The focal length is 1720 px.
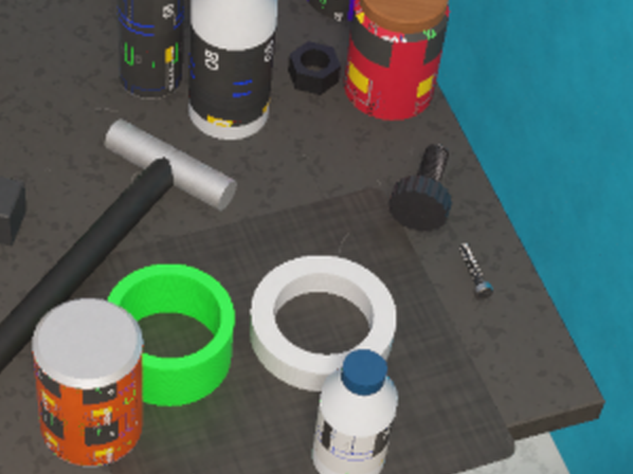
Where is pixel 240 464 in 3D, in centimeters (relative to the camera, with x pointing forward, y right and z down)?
(122.8, -5.5, 16.3)

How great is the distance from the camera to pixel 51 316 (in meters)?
1.161

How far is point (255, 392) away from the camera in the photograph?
4.159ft

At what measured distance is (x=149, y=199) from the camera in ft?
4.429

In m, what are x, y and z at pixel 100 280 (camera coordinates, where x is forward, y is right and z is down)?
(1.320, -0.166, 0.033)

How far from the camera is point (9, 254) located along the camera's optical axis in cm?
133.0

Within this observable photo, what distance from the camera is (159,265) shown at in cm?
127.3

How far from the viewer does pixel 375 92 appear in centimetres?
141.9

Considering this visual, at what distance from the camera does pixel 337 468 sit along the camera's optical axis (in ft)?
3.963

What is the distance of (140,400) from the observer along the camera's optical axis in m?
1.198

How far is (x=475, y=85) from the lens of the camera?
7.211ft
